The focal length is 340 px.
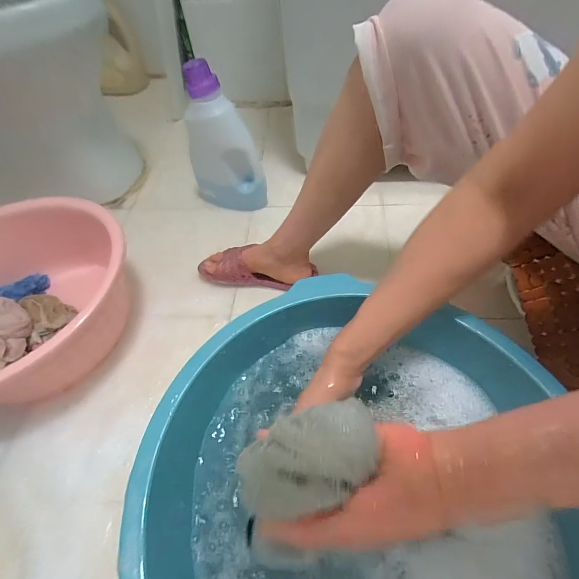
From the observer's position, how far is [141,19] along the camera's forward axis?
3.269ft

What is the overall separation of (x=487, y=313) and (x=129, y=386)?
603mm

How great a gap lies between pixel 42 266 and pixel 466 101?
75.1 cm

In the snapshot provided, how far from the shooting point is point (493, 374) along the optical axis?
39.0cm

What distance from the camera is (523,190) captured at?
25.8 cm

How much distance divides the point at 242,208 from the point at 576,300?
2.113ft

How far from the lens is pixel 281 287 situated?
645 millimetres

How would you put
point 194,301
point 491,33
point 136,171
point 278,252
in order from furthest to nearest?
point 136,171
point 194,301
point 278,252
point 491,33

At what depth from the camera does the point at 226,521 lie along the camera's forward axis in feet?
1.116

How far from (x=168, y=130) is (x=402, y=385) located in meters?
0.992

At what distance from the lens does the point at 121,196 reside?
81.6cm

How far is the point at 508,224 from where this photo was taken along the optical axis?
0.275 m

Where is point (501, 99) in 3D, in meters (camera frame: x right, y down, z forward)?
(0.207, -0.186, 0.332)

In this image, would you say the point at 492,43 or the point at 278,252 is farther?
the point at 278,252

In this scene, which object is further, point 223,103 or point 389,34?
point 223,103

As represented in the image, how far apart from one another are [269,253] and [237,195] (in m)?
0.242

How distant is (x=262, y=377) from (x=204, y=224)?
480 mm

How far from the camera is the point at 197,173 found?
0.748 m

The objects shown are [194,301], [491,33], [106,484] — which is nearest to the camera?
[491,33]

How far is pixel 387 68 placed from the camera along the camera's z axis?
0.350 metres

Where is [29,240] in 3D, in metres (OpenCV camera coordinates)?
(-0.482, -0.090, 0.628)

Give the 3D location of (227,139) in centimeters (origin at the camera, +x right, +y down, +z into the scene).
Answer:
(-12.2, -29.4, 66.4)

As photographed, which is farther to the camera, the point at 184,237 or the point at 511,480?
the point at 184,237
